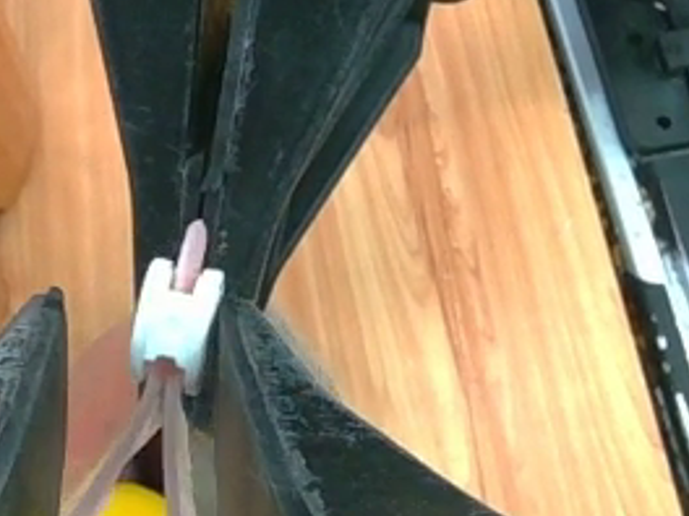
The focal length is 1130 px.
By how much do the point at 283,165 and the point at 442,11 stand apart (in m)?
0.384

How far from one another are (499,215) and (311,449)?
0.393 meters

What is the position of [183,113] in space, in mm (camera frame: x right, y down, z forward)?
(-21, -19, 145)

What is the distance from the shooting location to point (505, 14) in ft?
1.686

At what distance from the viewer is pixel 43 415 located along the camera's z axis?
10.8cm

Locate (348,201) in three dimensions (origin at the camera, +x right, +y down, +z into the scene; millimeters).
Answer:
(0, -24, 484)

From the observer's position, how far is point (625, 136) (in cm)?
49.1

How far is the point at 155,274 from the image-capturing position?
15.4cm

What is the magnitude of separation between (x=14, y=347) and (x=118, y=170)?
38.3 cm

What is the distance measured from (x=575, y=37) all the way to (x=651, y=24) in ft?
0.101

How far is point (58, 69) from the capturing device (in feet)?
1.668

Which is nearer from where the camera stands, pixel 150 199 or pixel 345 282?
pixel 150 199

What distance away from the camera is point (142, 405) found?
148 mm

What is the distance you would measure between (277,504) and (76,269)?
0.405m

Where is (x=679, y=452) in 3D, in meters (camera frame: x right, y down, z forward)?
(0.123, 0.072, 0.458)

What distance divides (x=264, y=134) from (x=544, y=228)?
0.348 metres

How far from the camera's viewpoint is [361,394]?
1.501 ft

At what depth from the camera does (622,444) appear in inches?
17.76

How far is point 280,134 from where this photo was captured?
0.145 metres
